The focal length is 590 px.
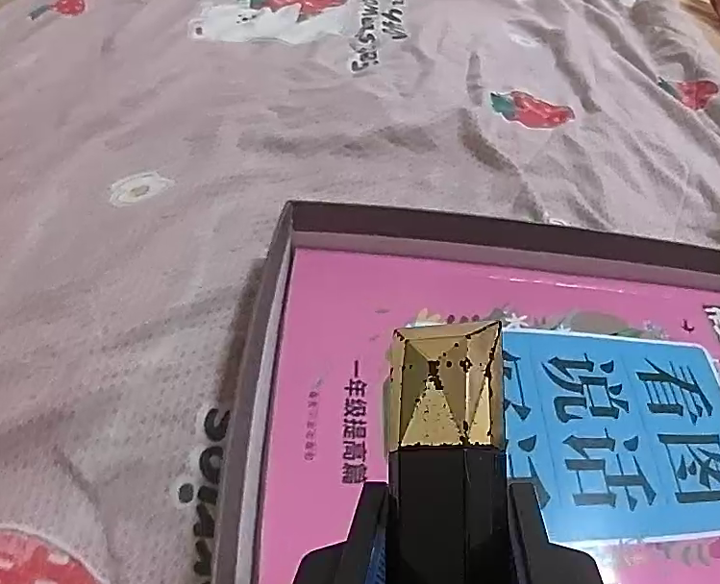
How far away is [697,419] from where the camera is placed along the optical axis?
0.252 metres

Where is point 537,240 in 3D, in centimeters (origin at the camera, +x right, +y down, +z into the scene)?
(9.5, -2.9, 31.1)

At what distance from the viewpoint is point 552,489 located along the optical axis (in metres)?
0.222

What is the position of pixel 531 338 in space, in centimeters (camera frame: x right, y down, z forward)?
(8.4, 2.3, 28.2)

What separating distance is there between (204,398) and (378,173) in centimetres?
19.5

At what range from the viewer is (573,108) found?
0.473m

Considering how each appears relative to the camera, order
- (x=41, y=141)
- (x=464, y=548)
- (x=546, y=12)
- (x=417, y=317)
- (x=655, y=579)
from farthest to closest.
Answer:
(x=546, y=12) > (x=41, y=141) > (x=417, y=317) > (x=655, y=579) > (x=464, y=548)

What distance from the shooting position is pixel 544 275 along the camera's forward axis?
31.7cm

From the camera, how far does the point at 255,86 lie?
434mm

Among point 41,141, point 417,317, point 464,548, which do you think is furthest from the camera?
point 41,141

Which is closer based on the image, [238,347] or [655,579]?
[655,579]

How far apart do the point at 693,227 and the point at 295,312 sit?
30.1 cm

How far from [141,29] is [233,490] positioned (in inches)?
18.02

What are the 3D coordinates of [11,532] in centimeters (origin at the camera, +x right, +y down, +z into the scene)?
(-13.9, 8.7, 18.7)

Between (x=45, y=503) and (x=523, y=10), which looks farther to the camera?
(x=523, y=10)

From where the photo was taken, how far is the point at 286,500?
0.211m

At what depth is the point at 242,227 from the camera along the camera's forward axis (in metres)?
0.323

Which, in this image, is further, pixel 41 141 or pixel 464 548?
pixel 41 141

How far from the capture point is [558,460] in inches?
9.13

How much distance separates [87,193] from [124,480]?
0.609 ft

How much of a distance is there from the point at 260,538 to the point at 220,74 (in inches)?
14.37

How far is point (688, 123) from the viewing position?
0.500 m

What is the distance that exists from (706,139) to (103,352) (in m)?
0.527
